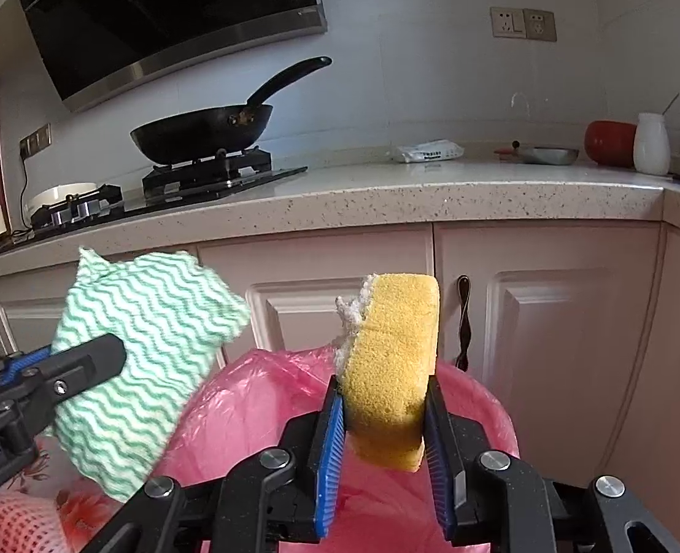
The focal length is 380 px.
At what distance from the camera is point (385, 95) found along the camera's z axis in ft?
2.883

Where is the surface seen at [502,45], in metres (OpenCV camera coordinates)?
(0.393, -0.599, 0.772)

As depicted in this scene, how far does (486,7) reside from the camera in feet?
2.431

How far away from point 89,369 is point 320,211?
299 millimetres

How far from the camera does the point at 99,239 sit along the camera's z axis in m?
0.465

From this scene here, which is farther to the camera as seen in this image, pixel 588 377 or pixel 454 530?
pixel 588 377

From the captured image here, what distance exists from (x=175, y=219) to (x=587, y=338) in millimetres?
544

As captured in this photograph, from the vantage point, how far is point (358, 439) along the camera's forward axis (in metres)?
0.111

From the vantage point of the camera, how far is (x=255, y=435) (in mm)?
312

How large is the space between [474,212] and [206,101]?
0.908 m

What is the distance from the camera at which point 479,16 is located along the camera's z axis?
755 mm

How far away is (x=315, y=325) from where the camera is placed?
1.560 ft

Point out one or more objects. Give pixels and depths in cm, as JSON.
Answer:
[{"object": "black wok", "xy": [200, 133], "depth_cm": 62.7}, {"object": "bin", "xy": [492, 412], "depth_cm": 23.0}, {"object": "yellow sponge", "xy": [391, 363], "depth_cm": 11.3}, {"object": "pale cabinet doors", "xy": [556, 308], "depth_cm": 40.7}, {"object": "speckled counter", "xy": [440, 191], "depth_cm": 36.3}]

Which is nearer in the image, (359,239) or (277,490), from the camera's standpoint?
(277,490)

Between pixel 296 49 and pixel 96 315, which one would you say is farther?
pixel 296 49

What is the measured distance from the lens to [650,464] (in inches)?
13.52

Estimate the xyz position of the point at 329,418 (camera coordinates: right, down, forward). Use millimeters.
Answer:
(-3, 37, 94)

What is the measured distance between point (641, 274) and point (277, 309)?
470mm
